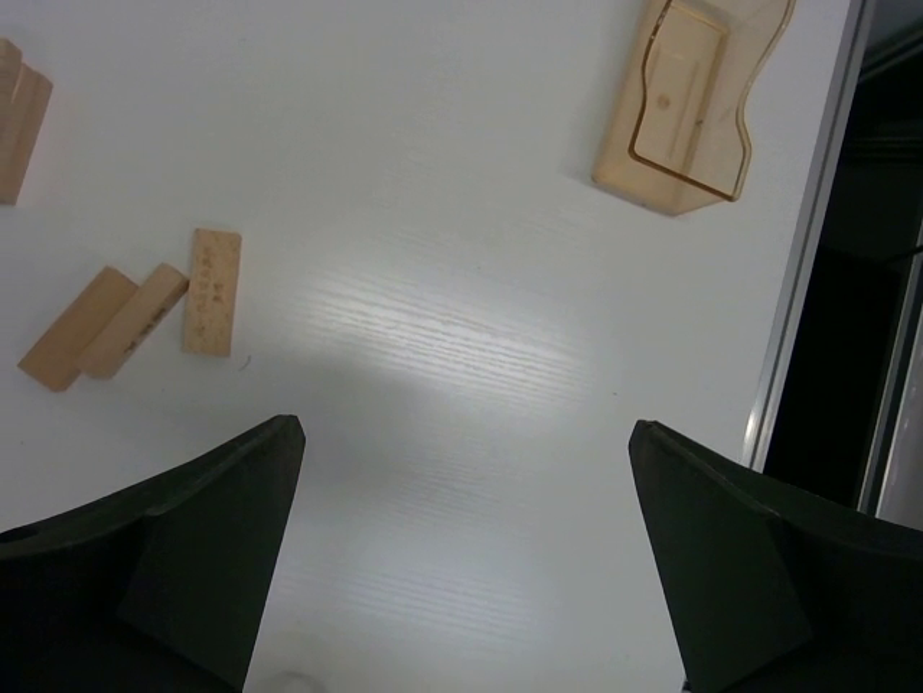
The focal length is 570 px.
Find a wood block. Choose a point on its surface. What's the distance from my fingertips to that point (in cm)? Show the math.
Where the fingertips would meet: pixel (461, 436), depth ≈ 14.9 cm
Wood block: pixel (49, 361), depth ≈ 31.8 cm
Forward = object depth − fingertip depth = 31.8 − 14.9 = 16.9 cm
Right of the fingertips ≈ -23.7 cm
Down from the fingertips ≈ -1.7 cm
Total distance = √(forward² + right² + down²) = √(16.9² + (-23.7)² + (-1.7)²) = 29.2 cm
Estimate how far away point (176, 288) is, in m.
0.33
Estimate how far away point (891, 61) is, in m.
0.65
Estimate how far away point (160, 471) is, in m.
0.34
